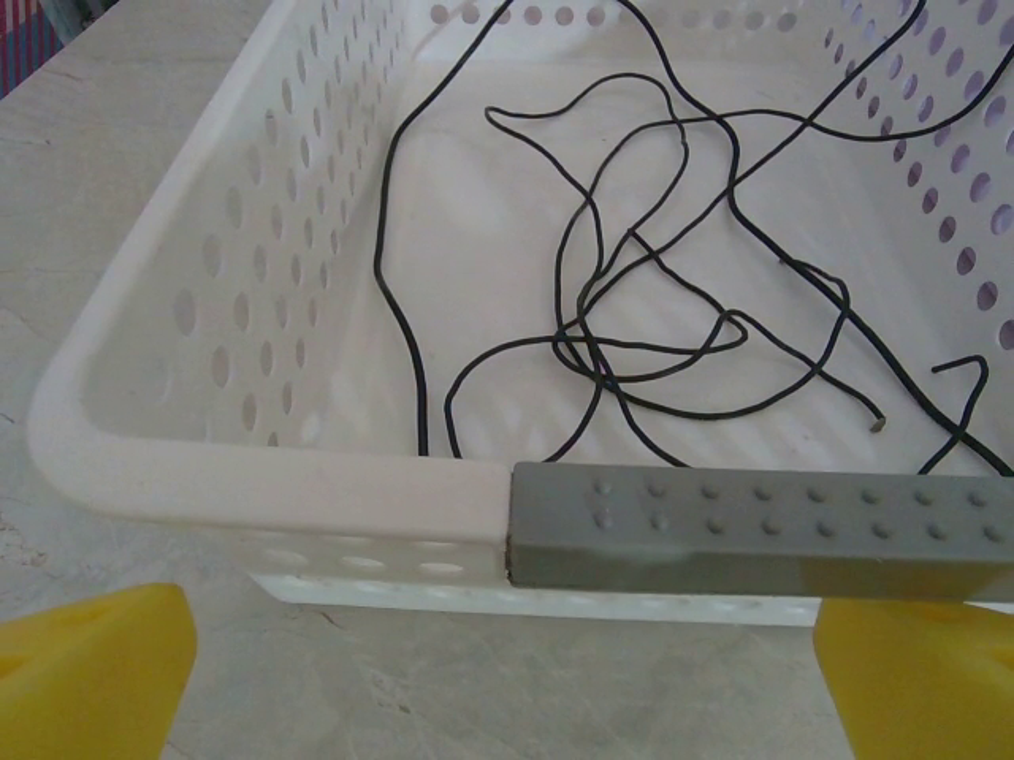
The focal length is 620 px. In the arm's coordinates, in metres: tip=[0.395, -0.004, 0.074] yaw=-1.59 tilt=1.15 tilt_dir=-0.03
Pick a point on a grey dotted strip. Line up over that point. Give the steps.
Grey dotted strip: at (761, 531)
Going straight down, the gripper lands at: (503, 617)
Offset right in the picture ~ 0.029 m
Offset up in the picture ~ 0.000 m
Picture right, in the arm's axes = (cos(yaw), sin(yaw)) = (cos(-1.59), sin(-1.59)) = (-0.019, -1.000)
Picture up, in the arm's axes = (-sin(yaw), cos(yaw)) = (1.000, -0.019)
Move = offset right * picture right + offset up * picture up = 0.029 * (-0.019, -1.000) + 0.000 * (1.000, -0.019) = (-0.001, -0.029) m
Goal = tip + move = (0.395, -0.004) + (-0.001, -0.029) = (0.394, -0.033) m
Length of the move = sqrt((-0.001)**2 + (-0.029)**2) = 0.029 m
Already lined up (within 0.02 m)? 0.029 >= 0.02, so no
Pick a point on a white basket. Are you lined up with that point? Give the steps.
White basket: at (238, 475)
Going straight down, the gripper lands at: (503, 617)
Offset right in the picture ~ -0.033 m
Offset up in the picture ~ 0.007 m
Picture right, in the arm's axes = (cos(yaw), sin(yaw)) = (cos(-1.59), sin(-1.59)) = (-0.019, -1.000)
Picture up, in the arm's axes = (-sin(yaw), cos(yaw)) = (1.000, -0.019)
Move = offset right * picture right + offset up * picture up = -0.033 * (-0.019, -1.000) + 0.007 * (1.000, -0.019) = (0.008, 0.033) m
Goal = tip + move = (0.395, -0.004) + (0.008, 0.033) = (0.403, 0.029) m
Length of the move = sqrt(0.008**2 + 0.033**2) = 0.034 m
Lined up (within 0.02 m)? 0.034 >= 0.02, so no
